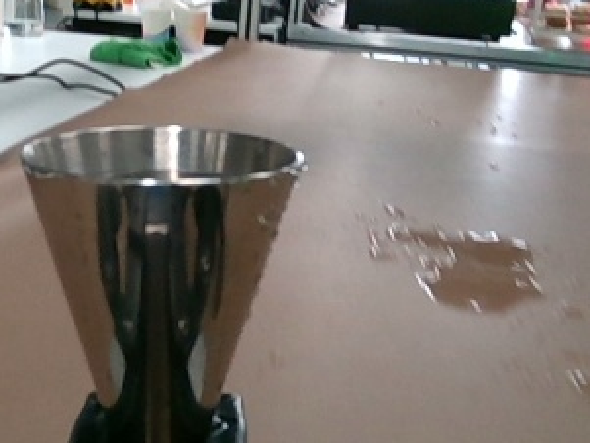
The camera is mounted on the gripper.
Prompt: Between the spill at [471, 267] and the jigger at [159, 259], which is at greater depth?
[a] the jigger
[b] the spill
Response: [b]

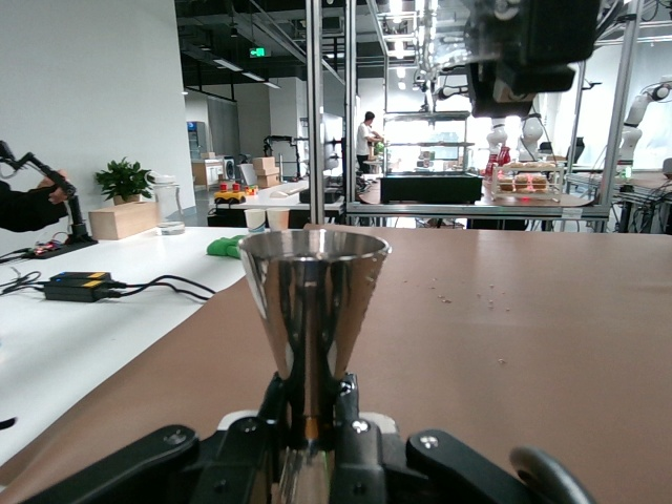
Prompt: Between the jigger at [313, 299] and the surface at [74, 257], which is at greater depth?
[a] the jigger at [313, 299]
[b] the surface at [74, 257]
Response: [b]

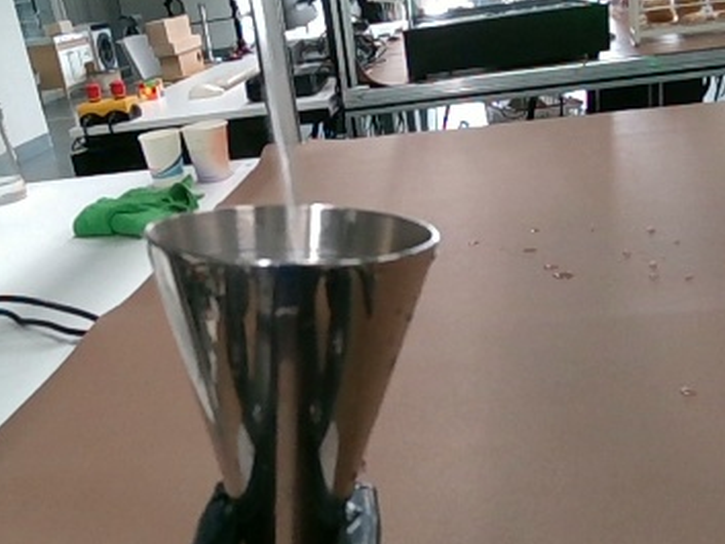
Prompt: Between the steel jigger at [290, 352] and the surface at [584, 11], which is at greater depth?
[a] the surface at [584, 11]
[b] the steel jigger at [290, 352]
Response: [a]

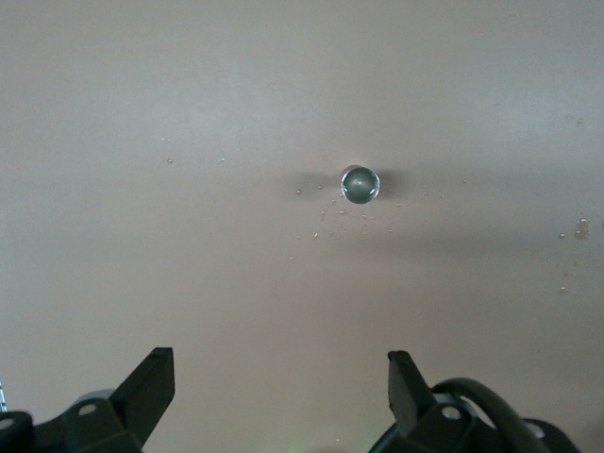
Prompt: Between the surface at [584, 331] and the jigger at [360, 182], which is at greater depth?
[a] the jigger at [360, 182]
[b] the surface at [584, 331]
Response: [b]

